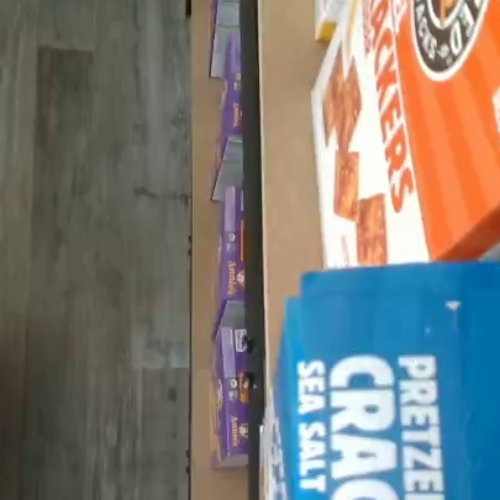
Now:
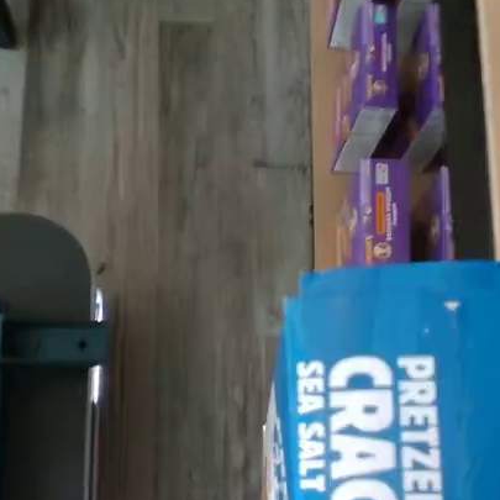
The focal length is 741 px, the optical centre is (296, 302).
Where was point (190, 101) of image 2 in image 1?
[69, 128]
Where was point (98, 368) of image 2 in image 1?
out of view
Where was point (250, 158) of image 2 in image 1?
[130, 186]
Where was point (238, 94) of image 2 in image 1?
[120, 122]
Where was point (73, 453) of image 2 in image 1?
out of view
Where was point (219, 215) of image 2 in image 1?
[96, 244]
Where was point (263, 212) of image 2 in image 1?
[143, 242]
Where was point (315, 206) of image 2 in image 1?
[194, 235]
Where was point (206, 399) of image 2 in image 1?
[77, 436]
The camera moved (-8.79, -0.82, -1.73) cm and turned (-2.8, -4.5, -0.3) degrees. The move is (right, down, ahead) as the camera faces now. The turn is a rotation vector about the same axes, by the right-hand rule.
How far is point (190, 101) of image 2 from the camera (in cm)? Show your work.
Match in image 1: (69, 128)
Lens distortion: small
Without the rotation = (69, 128) rotated by (2.8, 4.5, 0.3) degrees = (130, 92)
Parallax in x = 130 - 190 = -60 px
Pixels from centre = 130 - 296 = -166 px
Depth = (focal length * move right - pixels from centre * move ahead) / parallax = (741 * (-8.79) - (-166) * (-1.73)) / (-60) = (-6513.39 - 287.18) / (-60) = -6800.57 / (-60) = 113.3 cm
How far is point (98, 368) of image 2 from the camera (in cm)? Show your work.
Match in image 1: out of view, so can't triangulate
Estimated depth ~ 72.8 cm
